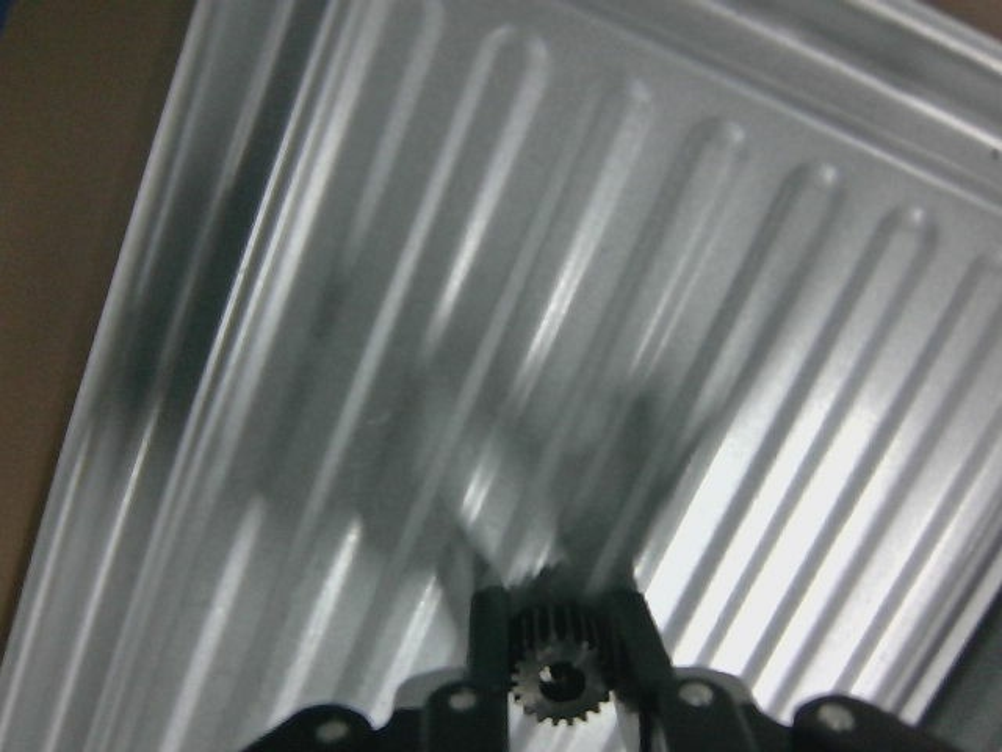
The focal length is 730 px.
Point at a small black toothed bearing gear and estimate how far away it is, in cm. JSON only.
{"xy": [558, 641], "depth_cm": 14.2}
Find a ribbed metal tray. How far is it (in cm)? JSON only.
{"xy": [498, 289], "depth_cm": 14.1}
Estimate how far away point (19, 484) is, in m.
0.15
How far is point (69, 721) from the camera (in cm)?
16.0
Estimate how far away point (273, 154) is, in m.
0.14
